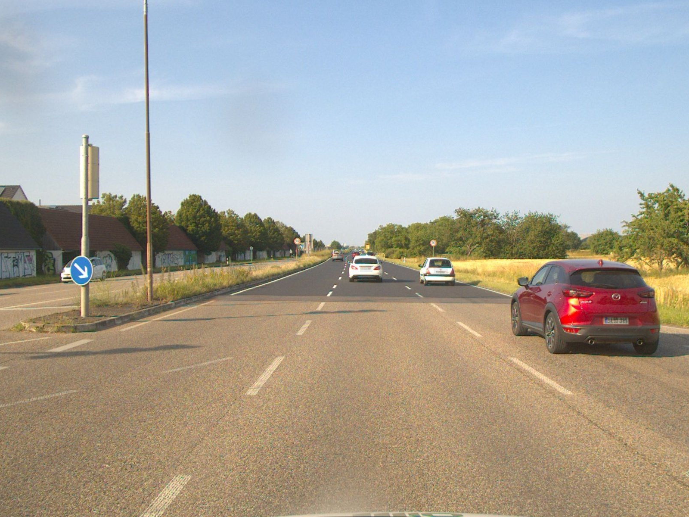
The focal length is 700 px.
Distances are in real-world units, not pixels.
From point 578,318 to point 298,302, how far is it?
510 inches

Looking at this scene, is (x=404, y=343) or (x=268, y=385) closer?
(x=268, y=385)

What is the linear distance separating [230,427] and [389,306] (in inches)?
594

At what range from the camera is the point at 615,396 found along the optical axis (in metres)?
8.00

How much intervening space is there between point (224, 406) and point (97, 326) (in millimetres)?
8047

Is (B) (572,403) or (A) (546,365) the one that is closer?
(B) (572,403)

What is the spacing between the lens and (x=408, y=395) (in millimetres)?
7812

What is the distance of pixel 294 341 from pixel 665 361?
6.17m

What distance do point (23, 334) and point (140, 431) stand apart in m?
8.20

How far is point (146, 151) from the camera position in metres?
19.9

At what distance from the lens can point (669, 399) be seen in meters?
7.72

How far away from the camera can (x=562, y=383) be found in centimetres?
856

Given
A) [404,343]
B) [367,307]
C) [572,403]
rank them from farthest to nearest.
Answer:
[367,307]
[404,343]
[572,403]

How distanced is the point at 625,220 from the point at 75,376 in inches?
1414

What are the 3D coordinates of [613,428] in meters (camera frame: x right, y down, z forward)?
(2.47, 1.48, 6.30)

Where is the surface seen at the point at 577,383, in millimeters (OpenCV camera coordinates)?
(2918, 1492, 8615)

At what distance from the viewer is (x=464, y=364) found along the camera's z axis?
32.9ft

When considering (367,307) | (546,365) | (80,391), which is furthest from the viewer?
(367,307)

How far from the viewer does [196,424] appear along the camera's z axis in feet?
21.1

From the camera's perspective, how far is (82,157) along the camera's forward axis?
1553 centimetres

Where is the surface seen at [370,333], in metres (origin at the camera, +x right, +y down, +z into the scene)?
(0.54, 1.45, 14.15)

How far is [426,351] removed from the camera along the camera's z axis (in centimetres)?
1152
